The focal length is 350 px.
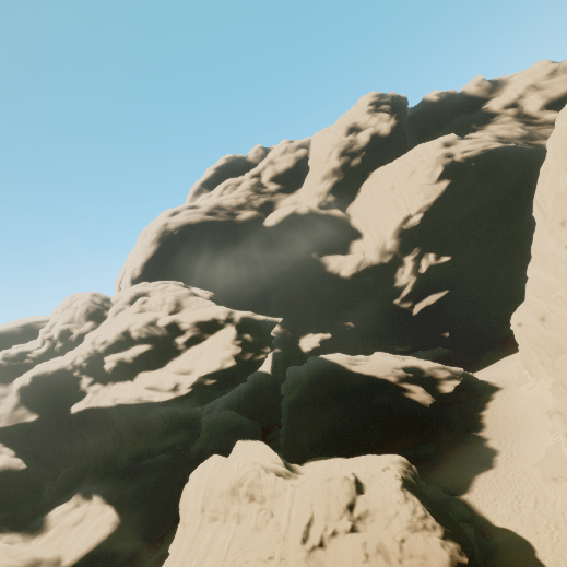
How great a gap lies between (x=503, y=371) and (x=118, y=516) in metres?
45.0

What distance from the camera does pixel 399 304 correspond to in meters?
67.3

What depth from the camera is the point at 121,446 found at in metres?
34.6

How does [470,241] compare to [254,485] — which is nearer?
[254,485]

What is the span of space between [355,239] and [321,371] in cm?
4340

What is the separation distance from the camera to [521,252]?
63.6 metres

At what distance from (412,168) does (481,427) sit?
53.3 meters

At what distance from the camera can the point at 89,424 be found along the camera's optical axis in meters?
34.9

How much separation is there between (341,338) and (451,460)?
3804 cm

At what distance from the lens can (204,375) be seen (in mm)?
31056

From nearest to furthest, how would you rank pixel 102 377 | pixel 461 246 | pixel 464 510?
pixel 464 510 → pixel 102 377 → pixel 461 246

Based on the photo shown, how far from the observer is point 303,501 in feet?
57.5

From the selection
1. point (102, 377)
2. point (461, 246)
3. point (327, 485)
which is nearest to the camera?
point (327, 485)

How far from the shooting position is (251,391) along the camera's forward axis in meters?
57.3

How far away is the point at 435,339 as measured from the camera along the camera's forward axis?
6160 cm

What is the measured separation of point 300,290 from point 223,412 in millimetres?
32784

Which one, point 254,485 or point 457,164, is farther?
point 457,164

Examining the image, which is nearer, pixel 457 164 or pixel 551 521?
pixel 551 521

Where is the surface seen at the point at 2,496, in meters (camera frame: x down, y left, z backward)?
(18.23, 24.00, -29.00)

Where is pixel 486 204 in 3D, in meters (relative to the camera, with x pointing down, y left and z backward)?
(-14.60, -37.84, -66.62)

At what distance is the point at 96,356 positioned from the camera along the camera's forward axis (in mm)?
37734

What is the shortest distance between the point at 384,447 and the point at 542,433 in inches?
499

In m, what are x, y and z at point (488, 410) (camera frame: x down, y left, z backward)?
(12.27, -19.75, -34.28)
